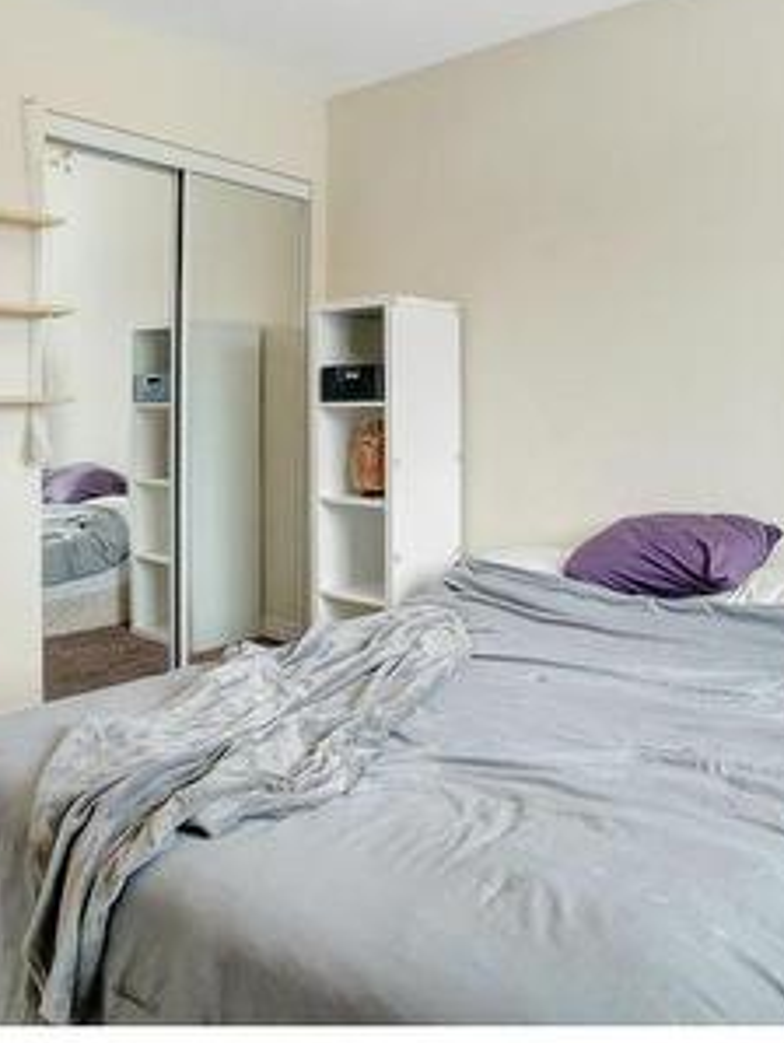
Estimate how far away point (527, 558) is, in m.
2.697
